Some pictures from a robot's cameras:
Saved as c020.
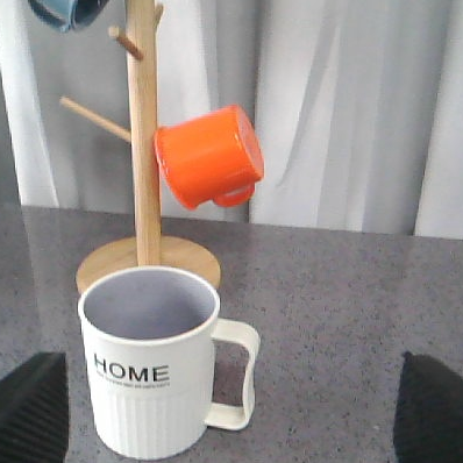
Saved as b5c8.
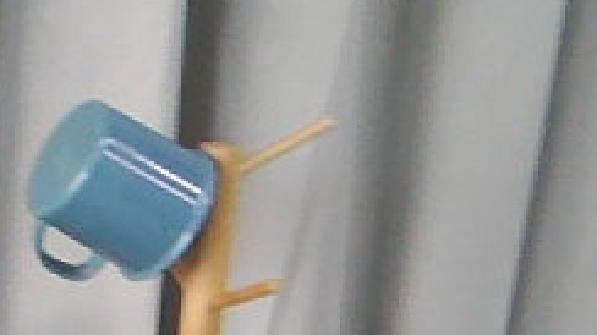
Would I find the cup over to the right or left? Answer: left
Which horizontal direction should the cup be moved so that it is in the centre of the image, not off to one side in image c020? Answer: right
